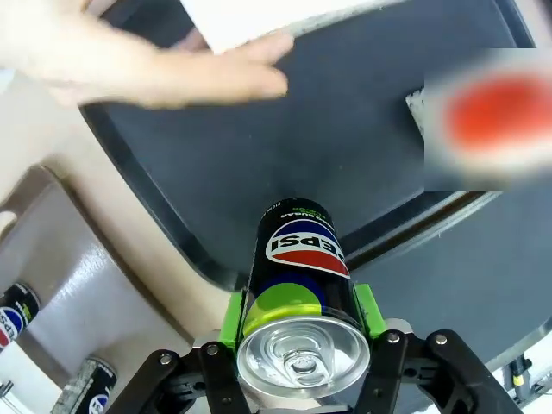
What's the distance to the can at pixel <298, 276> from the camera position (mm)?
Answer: 115 mm
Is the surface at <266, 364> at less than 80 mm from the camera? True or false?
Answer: false
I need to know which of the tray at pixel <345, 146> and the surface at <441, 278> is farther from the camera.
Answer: the surface at <441, 278>
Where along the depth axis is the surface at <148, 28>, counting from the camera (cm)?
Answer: 17.9 cm
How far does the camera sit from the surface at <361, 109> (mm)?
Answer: 203 mm
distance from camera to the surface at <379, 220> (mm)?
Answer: 236 mm
